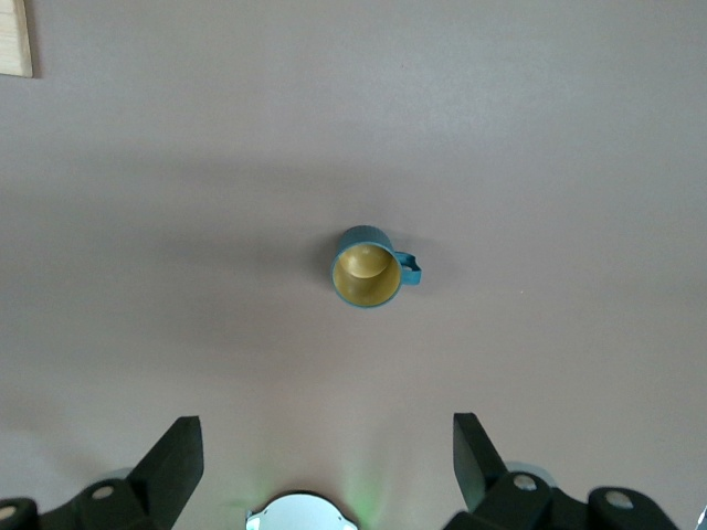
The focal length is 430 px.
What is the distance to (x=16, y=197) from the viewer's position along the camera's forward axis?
558 mm

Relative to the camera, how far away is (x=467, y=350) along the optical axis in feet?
2.043

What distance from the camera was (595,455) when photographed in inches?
26.78

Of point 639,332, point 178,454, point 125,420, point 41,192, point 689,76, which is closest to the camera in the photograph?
point 178,454

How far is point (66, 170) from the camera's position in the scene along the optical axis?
1.791ft

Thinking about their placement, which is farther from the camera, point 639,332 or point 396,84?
point 639,332

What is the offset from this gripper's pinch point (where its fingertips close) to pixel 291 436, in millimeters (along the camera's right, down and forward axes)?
(-93, 210, 513)

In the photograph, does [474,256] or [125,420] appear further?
[125,420]

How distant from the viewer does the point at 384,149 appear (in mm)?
533

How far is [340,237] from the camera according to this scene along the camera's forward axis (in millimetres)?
570

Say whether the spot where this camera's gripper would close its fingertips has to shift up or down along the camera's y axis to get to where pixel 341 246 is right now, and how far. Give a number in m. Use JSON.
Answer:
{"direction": "up", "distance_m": 0.085}

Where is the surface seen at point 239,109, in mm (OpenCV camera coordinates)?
(-143, -192, 520)

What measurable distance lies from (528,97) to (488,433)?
49.2cm

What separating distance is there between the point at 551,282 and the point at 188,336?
1.711 feet

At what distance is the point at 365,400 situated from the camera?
652 mm

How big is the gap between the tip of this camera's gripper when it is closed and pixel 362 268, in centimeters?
41.4

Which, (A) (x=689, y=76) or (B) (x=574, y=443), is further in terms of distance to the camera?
(B) (x=574, y=443)

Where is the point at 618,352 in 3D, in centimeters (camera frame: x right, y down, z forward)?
(38.3, 12.6, 62.0)

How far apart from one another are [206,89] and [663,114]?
55.6 cm

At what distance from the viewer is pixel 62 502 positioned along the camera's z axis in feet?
2.389

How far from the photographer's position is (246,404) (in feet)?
2.156

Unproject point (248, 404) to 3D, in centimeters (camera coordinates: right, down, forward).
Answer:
(-16.7, 21.3, 65.7)

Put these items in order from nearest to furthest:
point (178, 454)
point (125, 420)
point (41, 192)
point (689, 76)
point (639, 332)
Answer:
1. point (178, 454)
2. point (689, 76)
3. point (41, 192)
4. point (639, 332)
5. point (125, 420)

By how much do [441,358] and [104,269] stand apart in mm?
493

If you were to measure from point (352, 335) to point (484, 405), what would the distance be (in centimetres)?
23.4

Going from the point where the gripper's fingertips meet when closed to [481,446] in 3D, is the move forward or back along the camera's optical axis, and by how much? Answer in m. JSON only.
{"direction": "back", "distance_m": 0.040}

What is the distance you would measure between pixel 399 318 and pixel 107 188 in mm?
427
